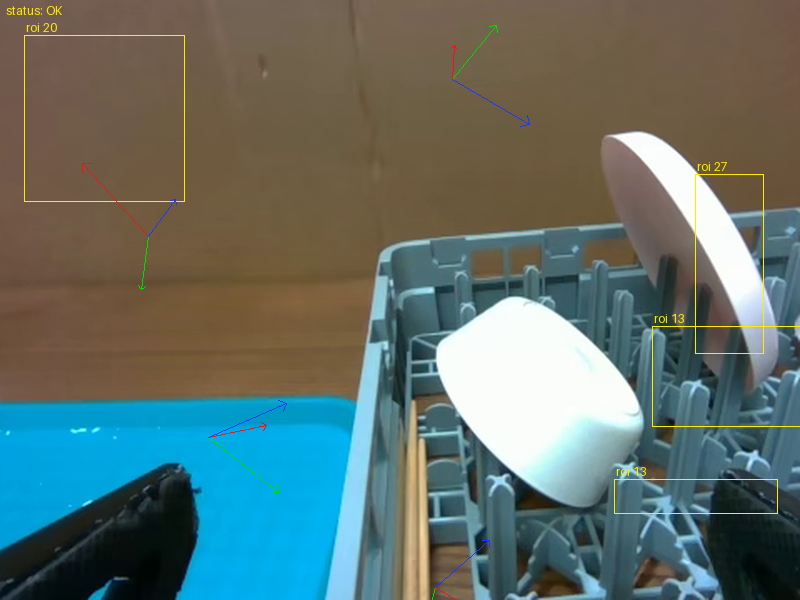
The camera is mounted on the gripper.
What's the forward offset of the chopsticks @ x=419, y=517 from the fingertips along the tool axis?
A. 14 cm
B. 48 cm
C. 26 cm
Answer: A
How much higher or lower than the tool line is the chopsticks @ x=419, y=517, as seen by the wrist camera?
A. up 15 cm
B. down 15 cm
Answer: B
